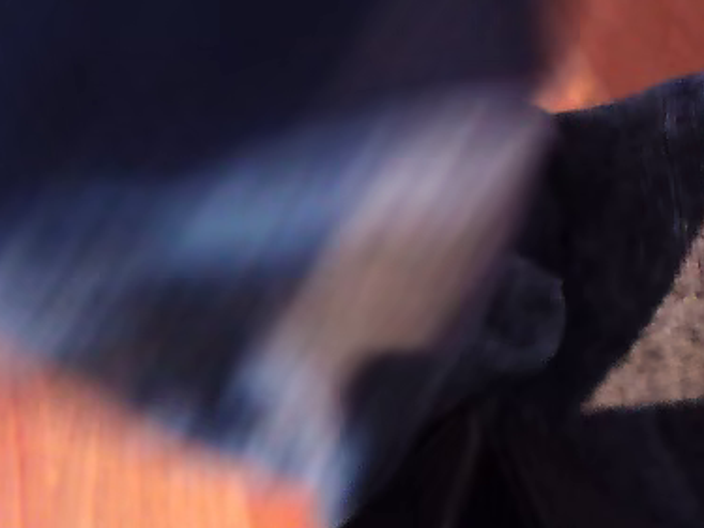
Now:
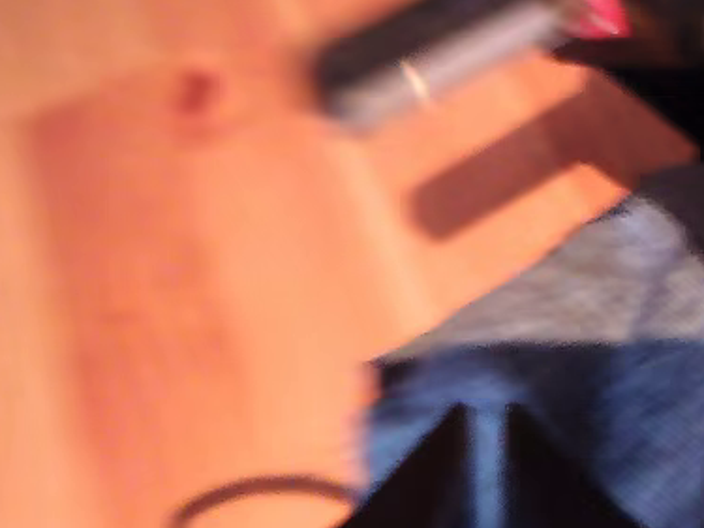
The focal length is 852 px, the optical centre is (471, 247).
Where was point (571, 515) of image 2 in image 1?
on the gripper
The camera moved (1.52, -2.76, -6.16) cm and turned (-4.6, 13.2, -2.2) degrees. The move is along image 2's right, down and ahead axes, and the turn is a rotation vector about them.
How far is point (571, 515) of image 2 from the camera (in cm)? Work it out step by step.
Match in image 1: it moves with the camera, so can't triangulate
Depth ≈ 9.4 cm
